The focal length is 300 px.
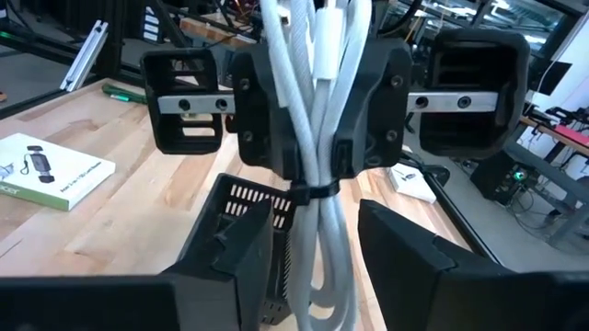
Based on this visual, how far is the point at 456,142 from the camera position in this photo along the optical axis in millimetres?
158

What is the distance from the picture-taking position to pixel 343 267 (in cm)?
8.7

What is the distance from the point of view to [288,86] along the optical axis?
79 mm

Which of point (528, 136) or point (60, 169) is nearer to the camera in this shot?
point (60, 169)

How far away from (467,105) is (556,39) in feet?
17.372

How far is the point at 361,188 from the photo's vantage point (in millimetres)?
556

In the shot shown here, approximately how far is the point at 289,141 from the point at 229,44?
158.8 centimetres

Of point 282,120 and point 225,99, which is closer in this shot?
point 282,120

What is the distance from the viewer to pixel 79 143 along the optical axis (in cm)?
40.0

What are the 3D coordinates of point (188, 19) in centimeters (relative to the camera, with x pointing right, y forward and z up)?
(-52.6, 149.4, 71.6)

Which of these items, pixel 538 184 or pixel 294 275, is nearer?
pixel 294 275

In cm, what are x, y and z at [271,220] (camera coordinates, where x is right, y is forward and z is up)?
(-0.7, 9.3, -1.8)

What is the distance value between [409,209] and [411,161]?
213 millimetres

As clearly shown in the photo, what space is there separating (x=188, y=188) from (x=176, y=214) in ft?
0.178

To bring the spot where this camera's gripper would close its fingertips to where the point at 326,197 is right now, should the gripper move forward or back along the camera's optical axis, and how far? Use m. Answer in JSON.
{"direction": "back", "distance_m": 0.025}

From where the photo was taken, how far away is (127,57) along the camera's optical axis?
60.5 cm

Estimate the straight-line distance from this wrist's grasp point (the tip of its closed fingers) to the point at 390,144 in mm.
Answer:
52

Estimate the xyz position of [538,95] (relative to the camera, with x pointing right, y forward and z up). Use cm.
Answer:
(275.7, 332.0, 75.4)

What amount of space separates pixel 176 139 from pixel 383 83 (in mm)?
117

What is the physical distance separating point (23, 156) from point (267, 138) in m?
0.337

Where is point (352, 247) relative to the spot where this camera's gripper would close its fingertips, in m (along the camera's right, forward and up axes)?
(0.070, 0.294, -0.097)

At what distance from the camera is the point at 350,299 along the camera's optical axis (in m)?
0.090

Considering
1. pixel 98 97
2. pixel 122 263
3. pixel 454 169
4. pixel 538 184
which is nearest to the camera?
pixel 122 263

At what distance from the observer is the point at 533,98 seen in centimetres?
333.6

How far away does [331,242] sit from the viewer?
0.281ft

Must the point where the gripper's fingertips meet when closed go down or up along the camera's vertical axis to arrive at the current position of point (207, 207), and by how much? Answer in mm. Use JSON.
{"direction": "down", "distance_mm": 27}

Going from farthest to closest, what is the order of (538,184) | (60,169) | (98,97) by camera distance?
1. (538,184)
2. (98,97)
3. (60,169)
